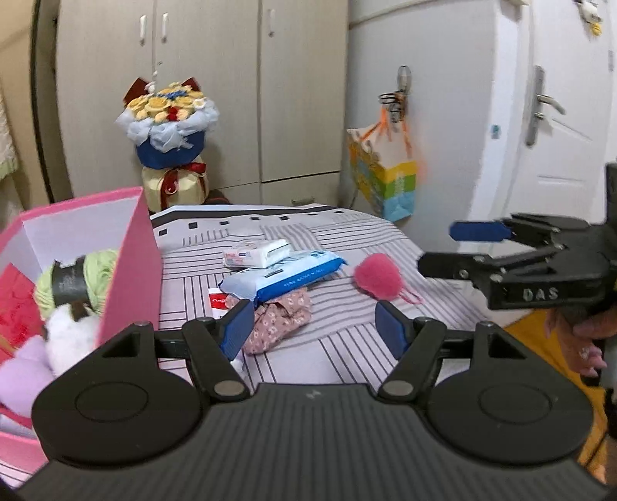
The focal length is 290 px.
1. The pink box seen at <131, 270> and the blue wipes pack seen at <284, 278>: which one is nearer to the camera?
The pink box is closer.
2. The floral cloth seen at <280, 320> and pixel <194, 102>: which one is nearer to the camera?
The floral cloth seen at <280, 320> is closer.
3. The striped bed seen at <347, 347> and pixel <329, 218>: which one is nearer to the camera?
The striped bed seen at <347, 347> is closer.
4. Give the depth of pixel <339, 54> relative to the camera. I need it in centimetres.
It's 93.6 cm away.
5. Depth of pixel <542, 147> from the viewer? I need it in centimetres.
Around 59.1 cm.
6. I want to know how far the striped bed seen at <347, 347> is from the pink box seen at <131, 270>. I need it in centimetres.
The distance is about 21.0 cm.
